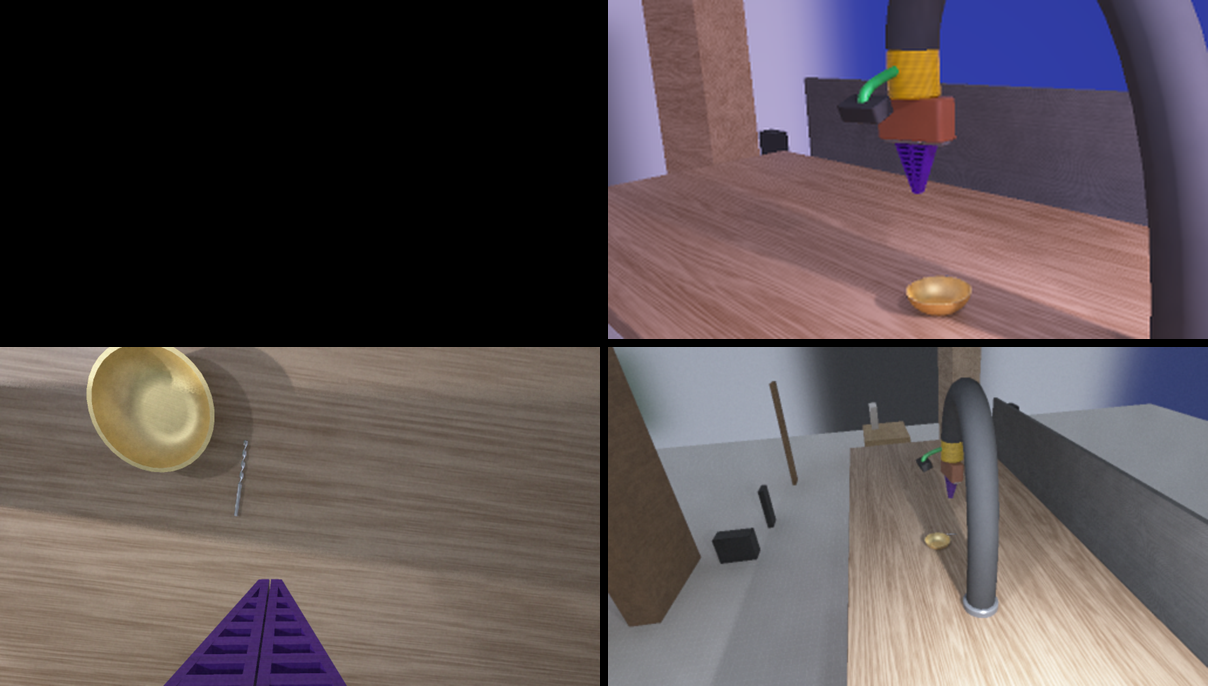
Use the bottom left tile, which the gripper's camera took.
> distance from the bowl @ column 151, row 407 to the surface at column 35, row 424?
9.3 centimeters
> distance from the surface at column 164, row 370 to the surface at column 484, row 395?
22.8 centimeters
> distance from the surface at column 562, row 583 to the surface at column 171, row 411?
36.1 centimeters
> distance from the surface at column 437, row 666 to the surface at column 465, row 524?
15.6 centimeters
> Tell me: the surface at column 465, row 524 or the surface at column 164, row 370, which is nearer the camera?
the surface at column 164, row 370
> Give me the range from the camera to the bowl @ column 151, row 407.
22.0 centimeters
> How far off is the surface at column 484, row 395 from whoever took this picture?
21.9 centimeters
